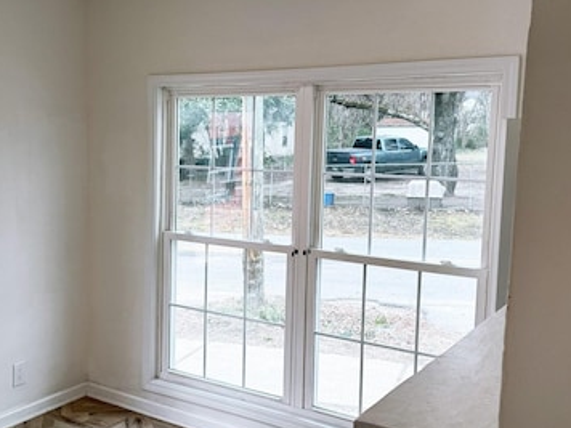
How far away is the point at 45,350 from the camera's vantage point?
397cm

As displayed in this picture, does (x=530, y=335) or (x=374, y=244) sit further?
(x=374, y=244)

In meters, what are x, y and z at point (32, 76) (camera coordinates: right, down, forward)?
(-1.37, -0.75, 3.71)

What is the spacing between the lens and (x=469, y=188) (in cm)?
318

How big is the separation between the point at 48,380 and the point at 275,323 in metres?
1.42

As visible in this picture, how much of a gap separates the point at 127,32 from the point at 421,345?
2.28 metres

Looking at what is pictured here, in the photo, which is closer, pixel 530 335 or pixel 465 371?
pixel 530 335

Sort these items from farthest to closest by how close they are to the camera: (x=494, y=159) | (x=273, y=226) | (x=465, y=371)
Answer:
(x=273, y=226) → (x=494, y=159) → (x=465, y=371)

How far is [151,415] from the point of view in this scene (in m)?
4.03

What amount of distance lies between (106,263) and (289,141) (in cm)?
139

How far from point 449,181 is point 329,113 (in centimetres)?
67

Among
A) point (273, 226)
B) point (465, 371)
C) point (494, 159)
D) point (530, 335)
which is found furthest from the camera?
point (273, 226)

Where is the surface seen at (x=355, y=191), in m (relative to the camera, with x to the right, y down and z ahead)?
(0.32, -0.11, 3.44)

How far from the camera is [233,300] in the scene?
3.84 metres

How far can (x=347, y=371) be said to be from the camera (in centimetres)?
354

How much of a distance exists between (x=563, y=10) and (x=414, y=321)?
8.63 feet

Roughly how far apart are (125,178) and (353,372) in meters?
1.66

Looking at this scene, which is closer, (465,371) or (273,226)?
(465,371)

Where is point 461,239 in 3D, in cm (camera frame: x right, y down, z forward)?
(76, 11, 323)

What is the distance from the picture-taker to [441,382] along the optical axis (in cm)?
133

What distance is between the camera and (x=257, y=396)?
3.75 m

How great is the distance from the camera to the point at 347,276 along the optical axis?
351 centimetres

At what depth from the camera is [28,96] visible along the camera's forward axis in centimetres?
369
